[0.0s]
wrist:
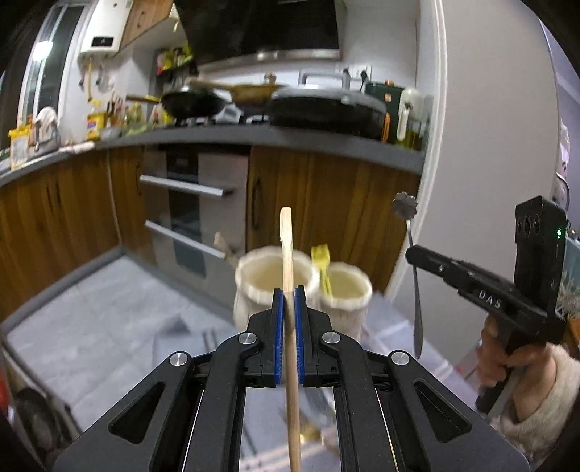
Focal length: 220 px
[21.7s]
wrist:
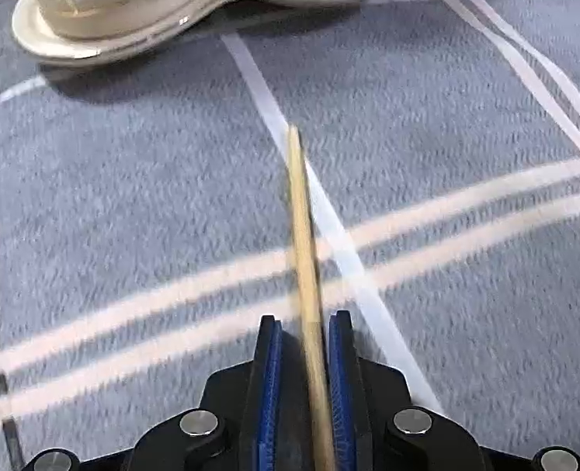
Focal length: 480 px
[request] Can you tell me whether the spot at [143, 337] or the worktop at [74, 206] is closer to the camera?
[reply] the spot at [143, 337]
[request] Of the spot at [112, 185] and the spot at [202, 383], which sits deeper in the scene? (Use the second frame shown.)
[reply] the spot at [112, 185]
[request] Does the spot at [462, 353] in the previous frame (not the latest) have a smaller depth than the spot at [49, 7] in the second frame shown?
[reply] no
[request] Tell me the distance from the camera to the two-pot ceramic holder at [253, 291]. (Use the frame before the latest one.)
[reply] 0.192 m
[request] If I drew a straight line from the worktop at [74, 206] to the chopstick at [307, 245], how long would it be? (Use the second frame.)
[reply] 0.080 m
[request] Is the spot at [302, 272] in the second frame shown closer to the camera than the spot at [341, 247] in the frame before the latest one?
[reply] yes
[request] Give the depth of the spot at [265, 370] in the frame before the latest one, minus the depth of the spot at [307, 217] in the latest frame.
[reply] -0.085 m
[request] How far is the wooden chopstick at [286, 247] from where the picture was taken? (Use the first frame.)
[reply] 0.143 m
